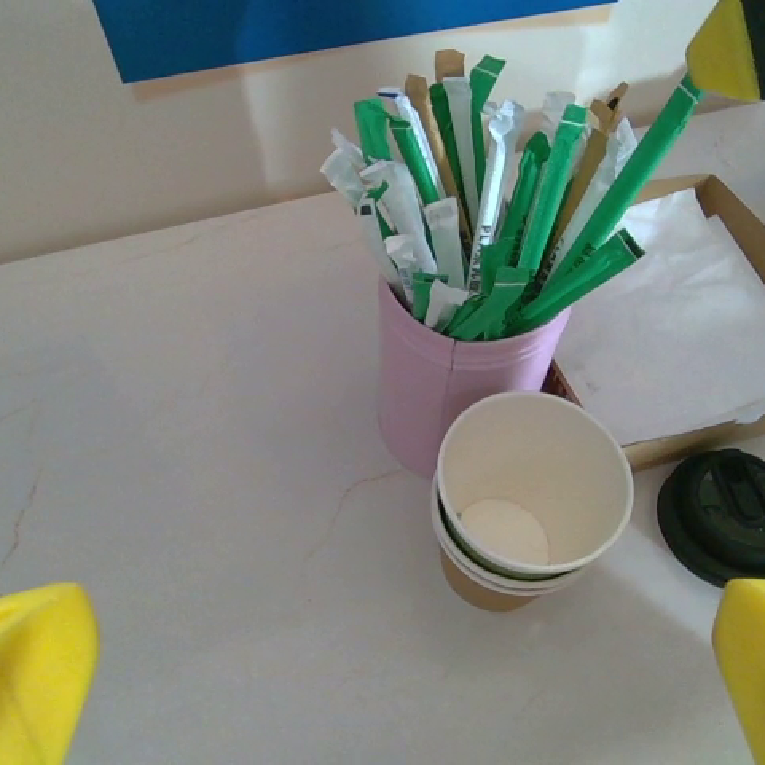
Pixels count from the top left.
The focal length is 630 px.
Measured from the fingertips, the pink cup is 239 millimeters away.
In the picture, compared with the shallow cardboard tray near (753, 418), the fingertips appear lower.
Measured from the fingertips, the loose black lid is 356 millimeters away.
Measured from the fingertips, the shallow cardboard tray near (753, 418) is 378 millimeters away.
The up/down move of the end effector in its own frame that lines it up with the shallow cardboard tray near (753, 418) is 121 millimeters down.
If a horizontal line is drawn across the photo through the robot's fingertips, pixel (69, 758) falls below it.
